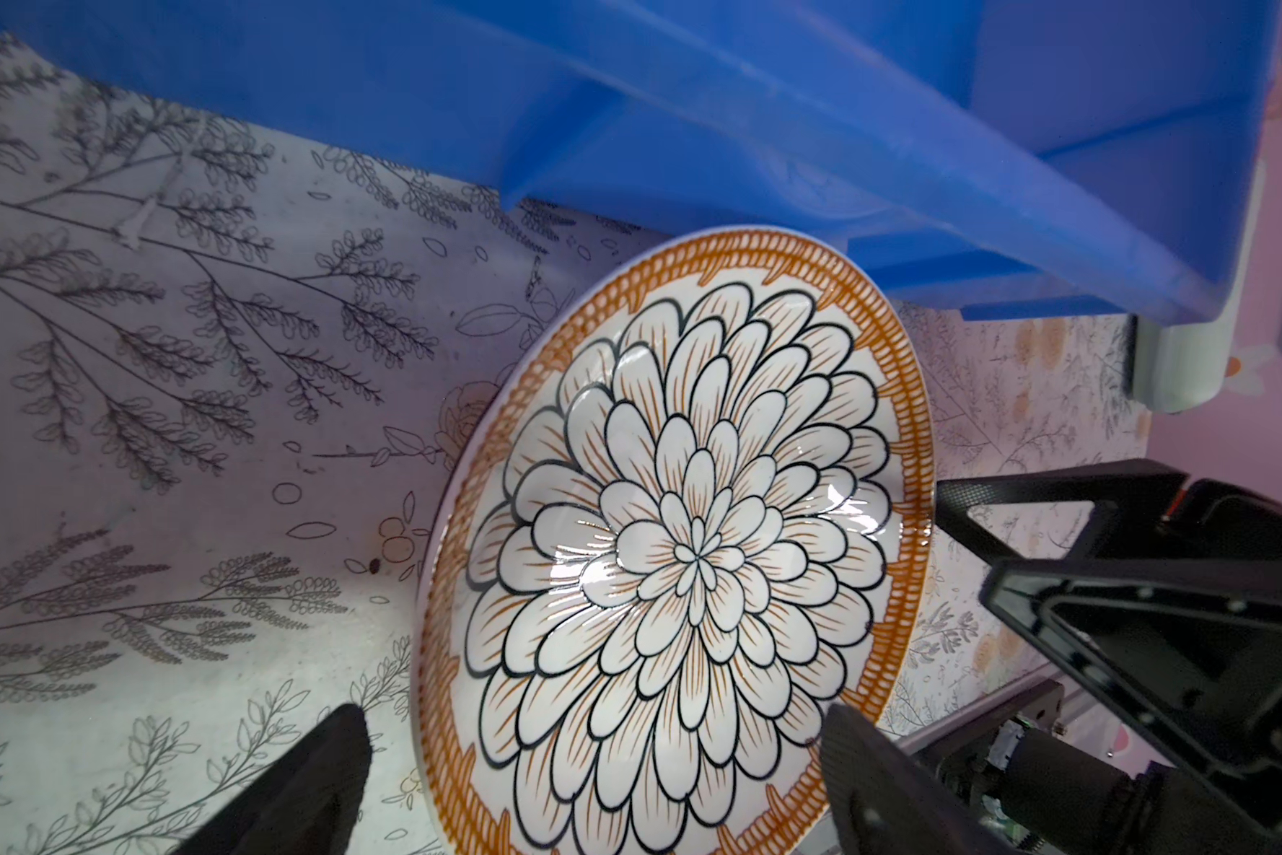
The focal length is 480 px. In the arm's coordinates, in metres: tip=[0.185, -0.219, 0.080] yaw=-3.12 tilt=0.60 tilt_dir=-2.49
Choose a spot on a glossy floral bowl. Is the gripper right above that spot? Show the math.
Glossy floral bowl: at (682, 539)
Going straight down, the gripper lands at: (507, 630)
Offset right in the image ≈ 0.071 m
Offset up in the image ≈ 0.010 m
Image right, in the arm's axes = (cos(yaw), sin(yaw)) = (cos(-3.12), sin(-3.12)) = (-1.000, -0.022)
Image up, in the arm's axes = (-sin(yaw), cos(yaw)) = (0.022, -1.000)
Move = offset right * image right + offset up * image up = 0.071 * (-1.000, -0.022) + 0.010 * (0.022, -1.000) = (-0.071, -0.012) m
New position = tip + move = (0.185, -0.219) + (-0.071, -0.012) = (0.114, -0.231) m
Length of the move = sqrt((-0.071)^2 + (-0.012)^2) = 0.072 m
Lined up (within 0.02 m)? 0.072 >= 0.02, so no
